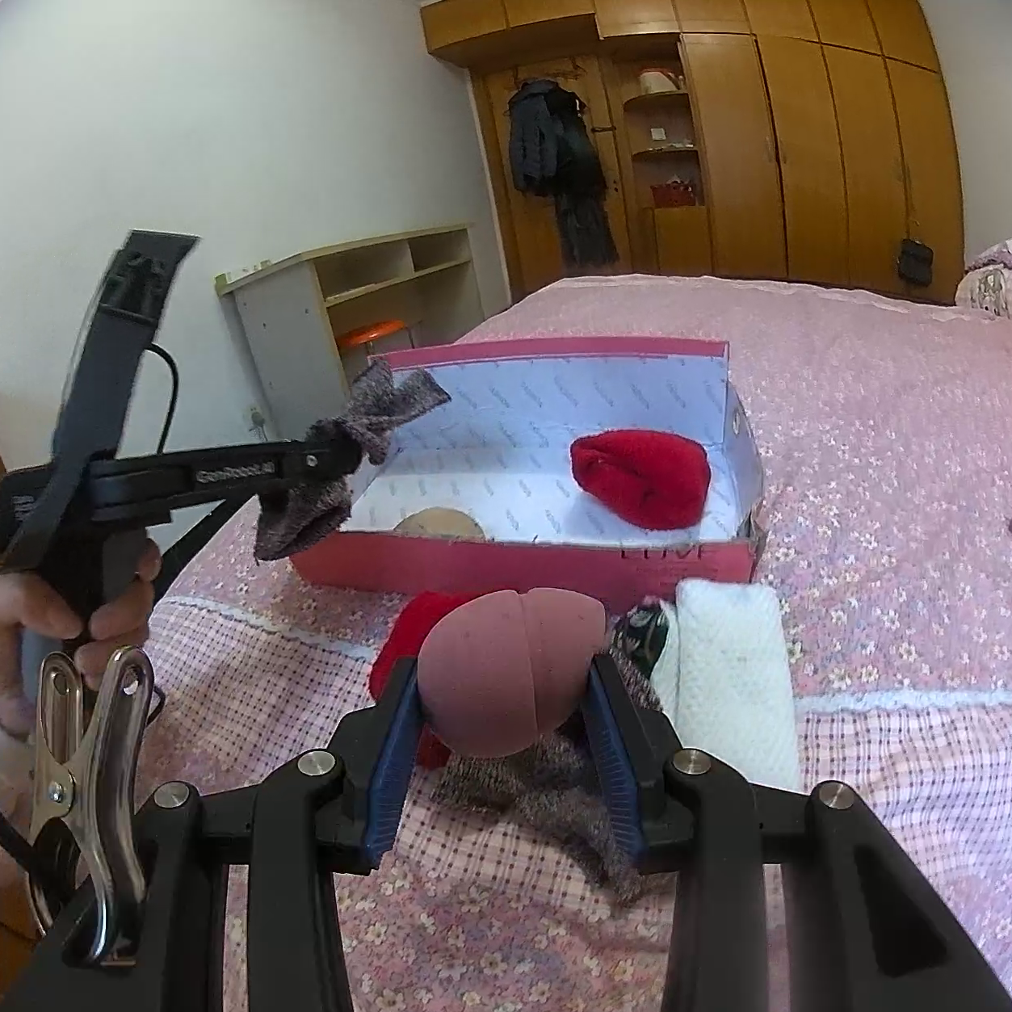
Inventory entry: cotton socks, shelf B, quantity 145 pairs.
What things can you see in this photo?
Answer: Bed, open box, socks or cloths, grippers, desk, wardrobe, hanging clothes.
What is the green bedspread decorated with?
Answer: The bedspread is pink, with small flowers.
What's the camera depth reading for the dusty-pink rounded foam sponge at [512, 669]? Use inches. A rough figure will do.
Answer: 4 in
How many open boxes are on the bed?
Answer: One.
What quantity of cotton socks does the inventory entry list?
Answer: The entry lists 145 pairs of cotton socks.
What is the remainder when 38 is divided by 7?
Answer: 3.
